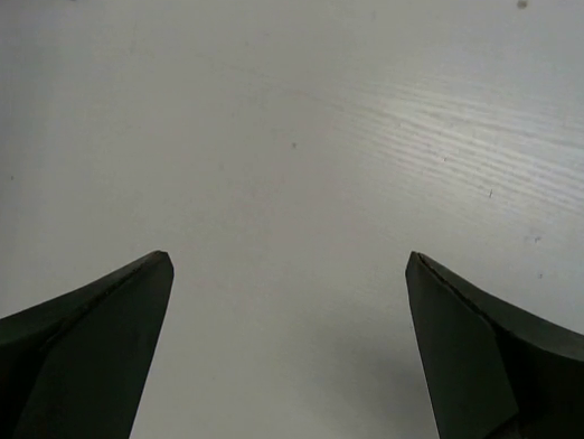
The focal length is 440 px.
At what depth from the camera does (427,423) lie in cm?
29.8

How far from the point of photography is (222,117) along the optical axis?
0.382m

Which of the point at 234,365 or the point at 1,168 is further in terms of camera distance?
the point at 1,168

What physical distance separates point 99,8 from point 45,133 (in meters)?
0.146

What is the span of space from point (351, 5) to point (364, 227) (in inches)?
6.79

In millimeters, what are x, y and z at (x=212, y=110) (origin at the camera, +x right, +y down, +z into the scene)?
(-70, -96, 387)

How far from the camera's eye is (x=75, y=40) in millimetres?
468

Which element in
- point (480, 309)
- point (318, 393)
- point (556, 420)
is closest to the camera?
point (556, 420)

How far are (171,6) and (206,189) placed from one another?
0.181m

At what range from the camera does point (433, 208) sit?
0.302 m

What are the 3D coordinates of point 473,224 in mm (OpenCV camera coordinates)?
(122, 3, 290)

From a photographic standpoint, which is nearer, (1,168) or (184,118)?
(184,118)

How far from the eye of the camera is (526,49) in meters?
0.280

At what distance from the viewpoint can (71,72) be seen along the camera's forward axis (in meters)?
0.470

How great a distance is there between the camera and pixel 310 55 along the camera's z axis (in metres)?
0.348

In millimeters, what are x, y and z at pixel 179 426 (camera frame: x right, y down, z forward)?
(-99, 182, 390)

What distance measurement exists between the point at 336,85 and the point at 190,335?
24.5 centimetres

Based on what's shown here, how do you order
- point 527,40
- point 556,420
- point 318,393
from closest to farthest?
point 556,420 < point 527,40 < point 318,393

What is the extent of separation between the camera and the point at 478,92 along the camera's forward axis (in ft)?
0.957

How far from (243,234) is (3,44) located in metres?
0.403

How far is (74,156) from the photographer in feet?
1.517

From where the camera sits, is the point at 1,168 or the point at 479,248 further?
the point at 1,168

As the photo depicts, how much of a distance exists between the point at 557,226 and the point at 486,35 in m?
0.137
